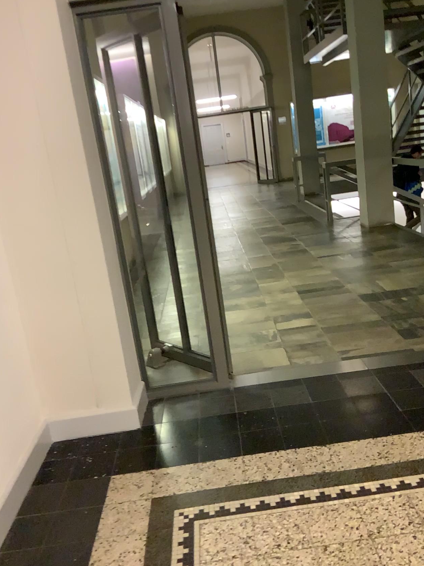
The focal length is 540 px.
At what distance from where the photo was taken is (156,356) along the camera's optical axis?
368 centimetres

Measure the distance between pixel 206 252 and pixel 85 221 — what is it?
739 mm

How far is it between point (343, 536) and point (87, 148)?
1963mm

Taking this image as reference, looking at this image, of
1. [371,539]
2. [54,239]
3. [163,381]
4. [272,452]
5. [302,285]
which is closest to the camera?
[371,539]

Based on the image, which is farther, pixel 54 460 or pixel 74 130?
pixel 54 460

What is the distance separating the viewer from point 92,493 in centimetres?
237

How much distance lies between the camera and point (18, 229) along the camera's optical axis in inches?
102

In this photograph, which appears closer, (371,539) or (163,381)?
(371,539)

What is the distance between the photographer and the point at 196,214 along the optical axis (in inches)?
114

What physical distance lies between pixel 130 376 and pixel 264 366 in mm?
932

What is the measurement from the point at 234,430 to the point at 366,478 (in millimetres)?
723

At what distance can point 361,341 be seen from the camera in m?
3.54

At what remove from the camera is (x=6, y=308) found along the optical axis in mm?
2502

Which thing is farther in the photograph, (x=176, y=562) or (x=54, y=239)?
(x=54, y=239)

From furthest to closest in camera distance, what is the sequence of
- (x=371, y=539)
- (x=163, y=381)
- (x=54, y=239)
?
1. (x=163, y=381)
2. (x=54, y=239)
3. (x=371, y=539)

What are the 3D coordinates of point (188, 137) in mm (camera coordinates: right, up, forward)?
(-122, 765, 2822)

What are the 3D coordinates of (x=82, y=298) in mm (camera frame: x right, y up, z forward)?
(-651, -75, 2717)

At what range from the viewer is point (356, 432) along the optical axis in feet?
8.28

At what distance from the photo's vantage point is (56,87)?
245 centimetres

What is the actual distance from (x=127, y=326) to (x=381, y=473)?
1404 mm

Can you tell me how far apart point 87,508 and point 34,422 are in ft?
1.97

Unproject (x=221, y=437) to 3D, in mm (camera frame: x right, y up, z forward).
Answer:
(48, -754, 2653)

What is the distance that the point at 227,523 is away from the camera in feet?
6.77
